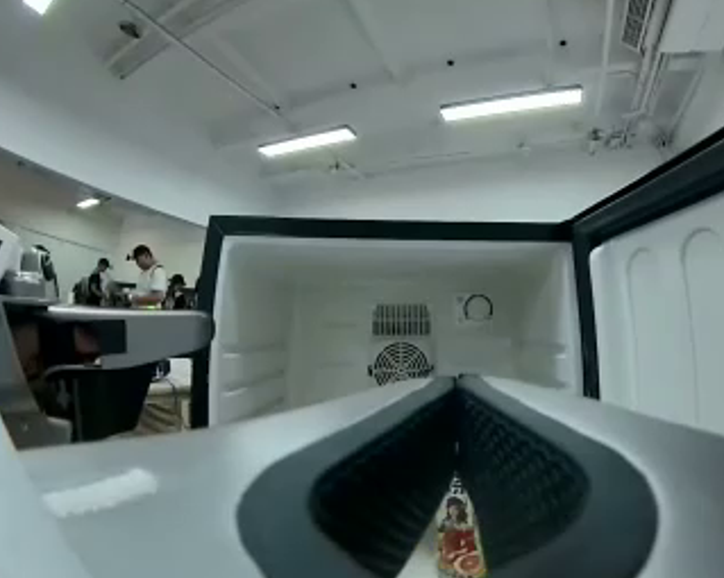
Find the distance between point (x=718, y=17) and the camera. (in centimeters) 94.3 centimeters or so.
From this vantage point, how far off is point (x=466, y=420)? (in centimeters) 10.6 centimeters or so.
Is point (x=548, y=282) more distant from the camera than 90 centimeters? No.
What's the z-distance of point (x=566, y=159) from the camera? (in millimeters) It's about 3280 millimeters away.
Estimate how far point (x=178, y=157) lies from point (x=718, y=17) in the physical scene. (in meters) I'd say 5.605 meters.
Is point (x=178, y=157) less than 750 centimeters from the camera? Yes.
